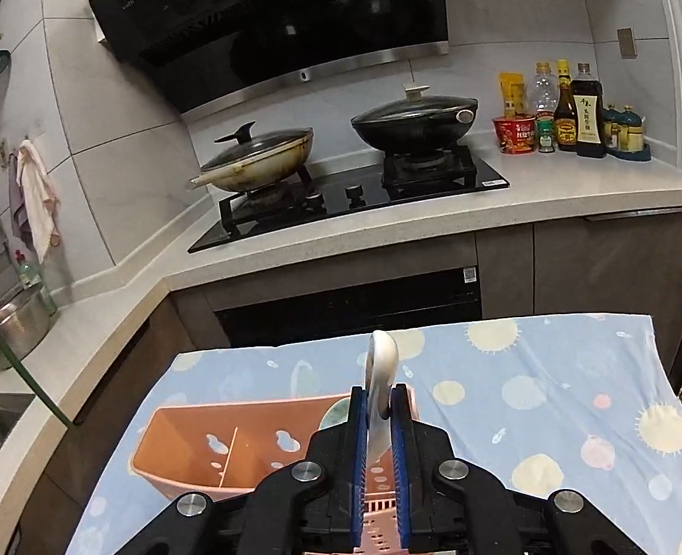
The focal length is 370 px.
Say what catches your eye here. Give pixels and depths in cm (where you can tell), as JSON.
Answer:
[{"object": "pink utensil basket", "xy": [209, 453], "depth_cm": 25.6}, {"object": "white ceramic spoon", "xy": [380, 378]}, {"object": "blue patterned tablecloth", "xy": [557, 414], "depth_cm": 30.1}]

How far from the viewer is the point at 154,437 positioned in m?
0.225

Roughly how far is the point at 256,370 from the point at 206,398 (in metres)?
0.082

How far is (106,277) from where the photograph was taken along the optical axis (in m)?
0.813

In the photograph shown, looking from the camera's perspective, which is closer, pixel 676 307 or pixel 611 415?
pixel 611 415

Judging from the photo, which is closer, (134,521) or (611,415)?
(611,415)

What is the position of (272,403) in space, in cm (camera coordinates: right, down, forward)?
(-4.5, 7.9, 22.6)

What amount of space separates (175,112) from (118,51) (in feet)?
1.217

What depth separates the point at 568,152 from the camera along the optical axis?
88.7cm

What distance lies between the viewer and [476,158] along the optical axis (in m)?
0.946

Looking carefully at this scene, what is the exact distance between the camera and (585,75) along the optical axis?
73.0cm

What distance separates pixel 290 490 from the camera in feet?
0.212

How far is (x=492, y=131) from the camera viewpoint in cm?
109.2

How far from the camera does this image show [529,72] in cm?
97.6

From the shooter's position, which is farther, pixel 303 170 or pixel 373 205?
pixel 303 170

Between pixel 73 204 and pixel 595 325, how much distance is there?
107.1 centimetres

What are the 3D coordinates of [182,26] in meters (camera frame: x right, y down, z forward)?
(-0.430, -0.661, 0.747)

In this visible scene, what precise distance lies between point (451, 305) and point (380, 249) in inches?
7.93
